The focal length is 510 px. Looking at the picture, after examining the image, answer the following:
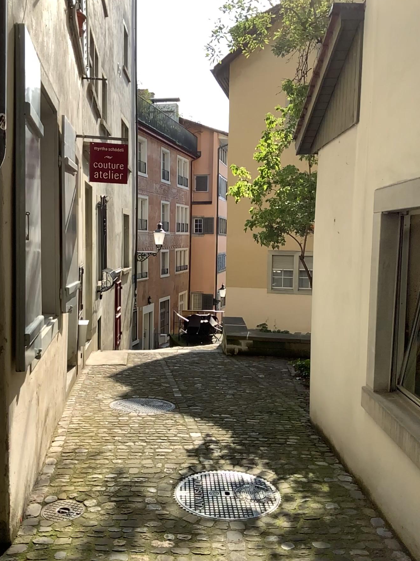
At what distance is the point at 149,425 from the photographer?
15.4 ft

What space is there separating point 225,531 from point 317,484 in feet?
3.02

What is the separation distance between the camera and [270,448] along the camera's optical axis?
4222 mm

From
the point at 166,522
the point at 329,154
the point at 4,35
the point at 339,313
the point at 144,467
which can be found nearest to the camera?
the point at 4,35

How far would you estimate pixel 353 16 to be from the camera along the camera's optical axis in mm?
3748

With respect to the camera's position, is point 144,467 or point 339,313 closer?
point 144,467

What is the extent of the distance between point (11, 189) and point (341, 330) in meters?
2.64

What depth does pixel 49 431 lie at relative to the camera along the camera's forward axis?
4.17 metres

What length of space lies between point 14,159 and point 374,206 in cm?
214

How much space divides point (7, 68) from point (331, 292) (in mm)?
3029

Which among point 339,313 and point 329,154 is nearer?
point 339,313

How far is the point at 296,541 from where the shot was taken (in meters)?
2.78

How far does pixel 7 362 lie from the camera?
2.53m

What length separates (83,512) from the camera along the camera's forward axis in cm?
301

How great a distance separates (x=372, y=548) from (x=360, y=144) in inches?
99.6

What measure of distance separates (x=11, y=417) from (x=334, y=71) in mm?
3613

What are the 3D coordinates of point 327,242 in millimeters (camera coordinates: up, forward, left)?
(347, 4579, -1060)

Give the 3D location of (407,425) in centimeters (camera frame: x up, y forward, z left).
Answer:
(-76, 270, -105)

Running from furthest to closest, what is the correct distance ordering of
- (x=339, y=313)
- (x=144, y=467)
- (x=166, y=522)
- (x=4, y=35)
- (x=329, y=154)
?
(x=329, y=154)
(x=339, y=313)
(x=144, y=467)
(x=166, y=522)
(x=4, y=35)

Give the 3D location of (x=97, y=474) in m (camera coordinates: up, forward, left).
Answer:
(-1.36, 3.56, 0.79)

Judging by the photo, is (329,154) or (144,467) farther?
(329,154)

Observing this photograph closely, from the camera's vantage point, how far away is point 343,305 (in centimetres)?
394

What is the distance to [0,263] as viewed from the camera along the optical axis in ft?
8.09
